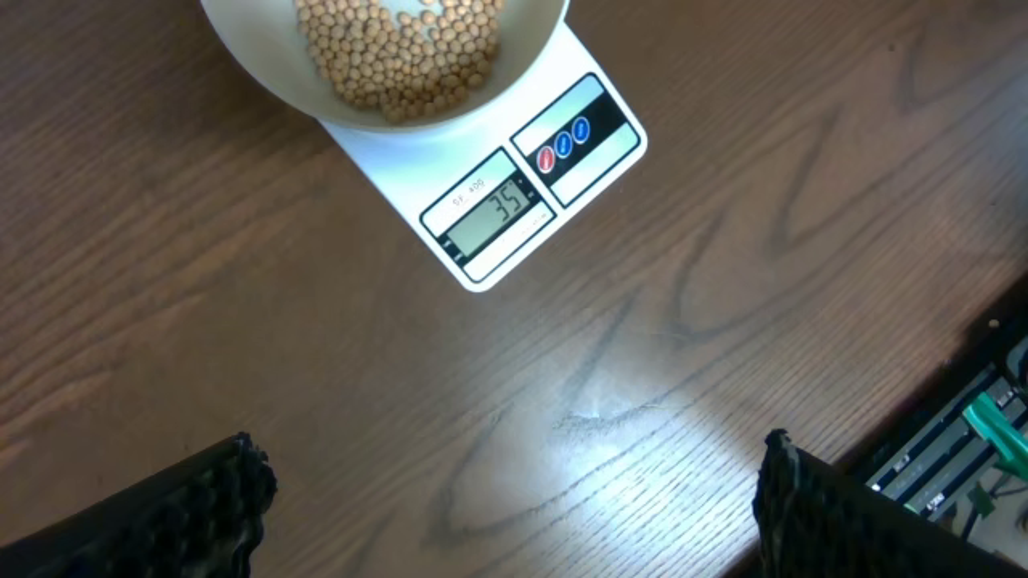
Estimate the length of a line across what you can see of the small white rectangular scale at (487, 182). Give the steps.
Real size ≈ 15.0 cm
Edge pixels: (400, 212), (586, 51)
Size in the image = √((586 - 400)² + (212 - 51)²) = 246 px
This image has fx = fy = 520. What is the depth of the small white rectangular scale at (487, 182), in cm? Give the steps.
Distance = focal length · real size / size in the image = 520 · 15.0 / 246 = 31.7 cm
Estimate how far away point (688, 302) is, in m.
0.35
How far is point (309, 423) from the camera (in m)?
0.33
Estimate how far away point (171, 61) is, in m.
0.31
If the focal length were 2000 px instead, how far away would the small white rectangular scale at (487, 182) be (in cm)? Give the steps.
Distance = focal length · real size / size in the image = 2000 · 15.0 / 246 = 122.0 cm
